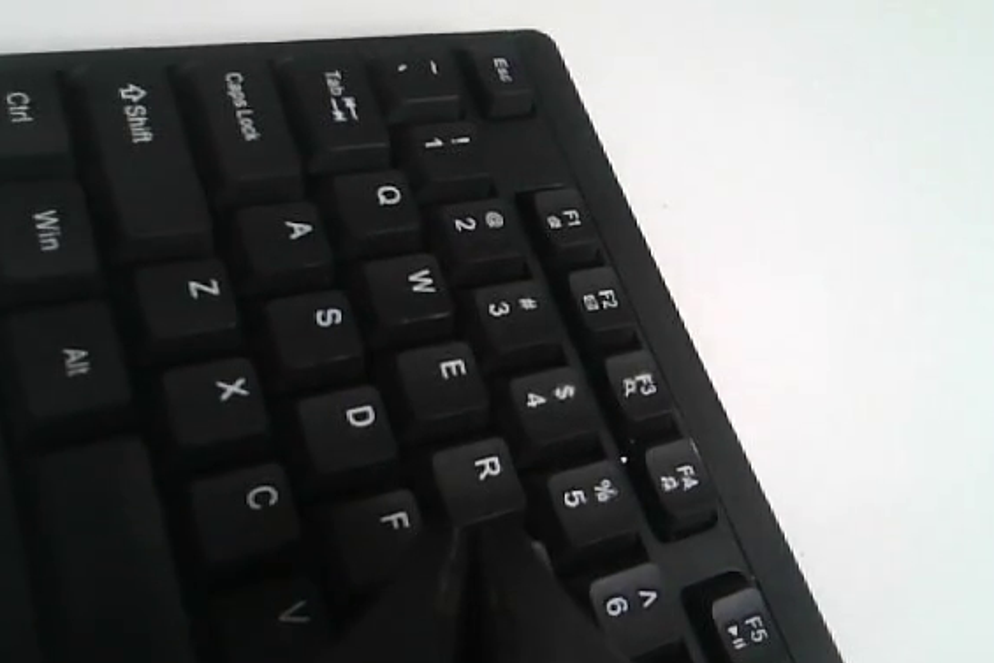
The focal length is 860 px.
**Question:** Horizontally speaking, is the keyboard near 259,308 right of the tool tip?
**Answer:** no

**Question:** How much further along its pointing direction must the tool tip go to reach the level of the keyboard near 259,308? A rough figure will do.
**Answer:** 4cm

